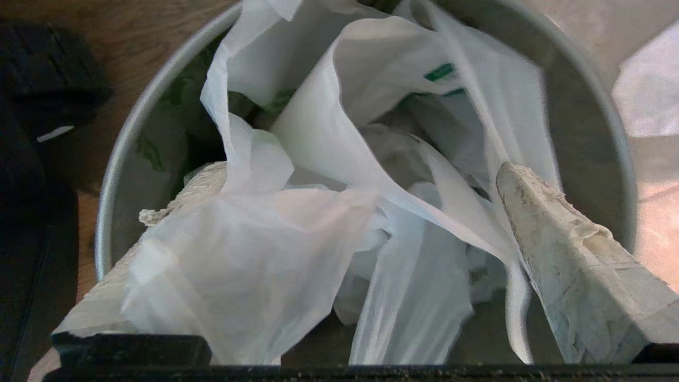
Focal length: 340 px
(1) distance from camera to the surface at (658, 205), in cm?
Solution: 48.7 centimeters
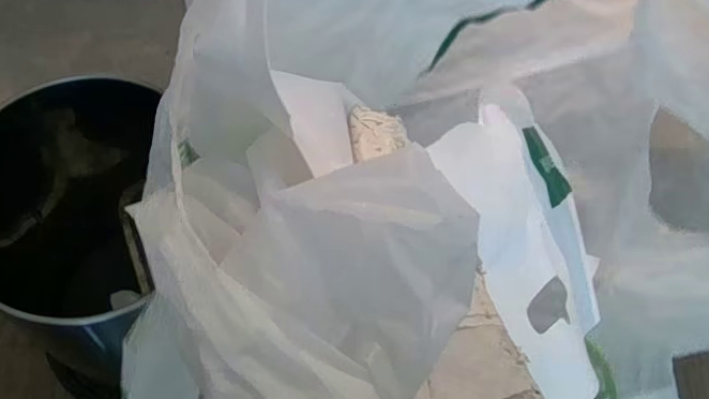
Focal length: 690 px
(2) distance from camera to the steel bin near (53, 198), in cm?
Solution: 60.4 centimeters
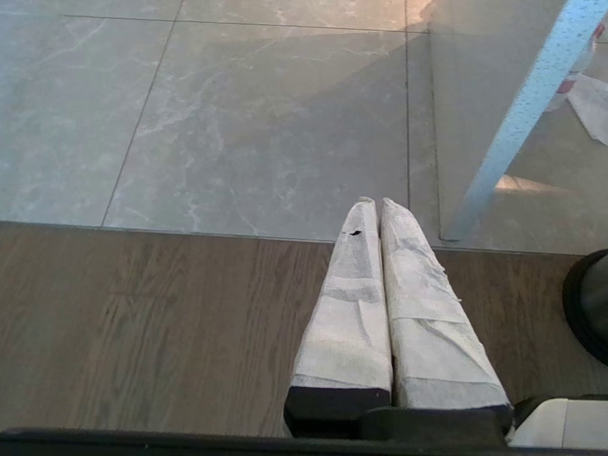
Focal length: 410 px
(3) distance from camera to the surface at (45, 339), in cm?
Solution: 74.7 centimeters
